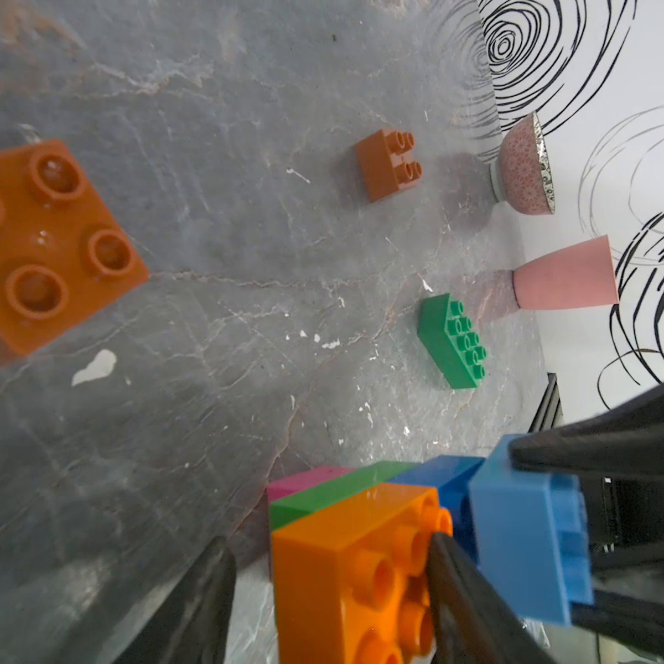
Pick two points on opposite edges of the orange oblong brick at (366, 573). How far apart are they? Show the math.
True size ~ 3.5 cm
Opposite edges: (273, 573), (424, 573)
Size in the image = 424 - 273 = 151 px
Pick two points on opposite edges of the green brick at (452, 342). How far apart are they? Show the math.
True size ~ 6.9 cm
Opposite edges: (429, 297), (475, 387)
Size in the image = sqrt((475 - 429)**2 + (387 - 297)**2) = 101 px
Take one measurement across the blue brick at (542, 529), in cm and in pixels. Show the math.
True size ~ 2.7 cm
Opposite edges: (476, 537), (586, 524)
Size in the image = sqrt((586 - 476)**2 + (537 - 524)**2) = 111 px
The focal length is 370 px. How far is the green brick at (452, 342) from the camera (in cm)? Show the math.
Distance = focal length * true size / size in the image = 370 * 6.9 / 101 = 25.3 cm
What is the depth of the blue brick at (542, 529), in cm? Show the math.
Distance = focal length * true size / size in the image = 370 * 2.7 / 111 = 9.0 cm
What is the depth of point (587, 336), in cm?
60.2
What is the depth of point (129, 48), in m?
0.11
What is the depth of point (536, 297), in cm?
47.9
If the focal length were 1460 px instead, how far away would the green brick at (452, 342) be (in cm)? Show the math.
Distance = focal length * true size / size in the image = 1460 * 6.9 / 101 = 99.7 cm
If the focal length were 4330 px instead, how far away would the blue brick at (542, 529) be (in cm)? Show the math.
Distance = focal length * true size / size in the image = 4330 * 2.7 / 111 = 105.3 cm
